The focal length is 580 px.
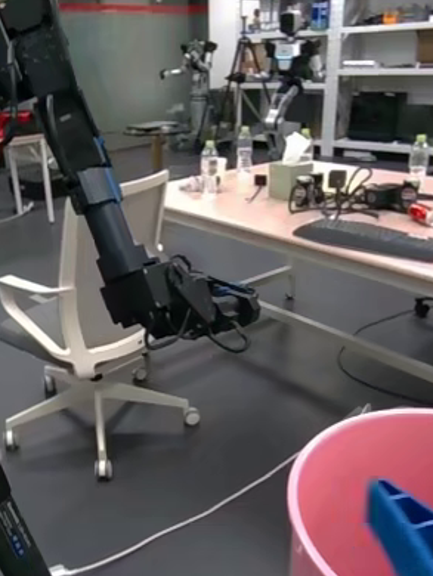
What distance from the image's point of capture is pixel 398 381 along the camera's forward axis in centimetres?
243.5

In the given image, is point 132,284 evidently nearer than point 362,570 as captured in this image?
No

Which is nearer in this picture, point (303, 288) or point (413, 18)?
point (303, 288)

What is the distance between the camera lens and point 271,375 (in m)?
2.495

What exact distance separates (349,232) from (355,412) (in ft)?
2.694

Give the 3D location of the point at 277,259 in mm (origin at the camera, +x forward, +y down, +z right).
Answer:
(3915, -183, 393)

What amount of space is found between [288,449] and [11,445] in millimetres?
989

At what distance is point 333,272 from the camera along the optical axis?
3.723 metres

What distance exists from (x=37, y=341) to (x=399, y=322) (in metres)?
1.904

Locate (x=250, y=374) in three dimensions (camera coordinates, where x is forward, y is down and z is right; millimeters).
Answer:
(2510, 376, 145)

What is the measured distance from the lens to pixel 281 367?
100.99 inches

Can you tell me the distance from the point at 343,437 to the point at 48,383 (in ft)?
7.118

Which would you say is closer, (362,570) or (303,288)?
(362,570)

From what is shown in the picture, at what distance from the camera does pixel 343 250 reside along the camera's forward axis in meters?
1.647

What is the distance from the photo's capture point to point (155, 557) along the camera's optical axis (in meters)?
1.541

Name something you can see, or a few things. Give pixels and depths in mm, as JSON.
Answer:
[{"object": "pink bin", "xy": [342, 553], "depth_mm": 340}]

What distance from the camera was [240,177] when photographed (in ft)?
8.552

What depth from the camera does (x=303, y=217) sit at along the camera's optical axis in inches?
77.36
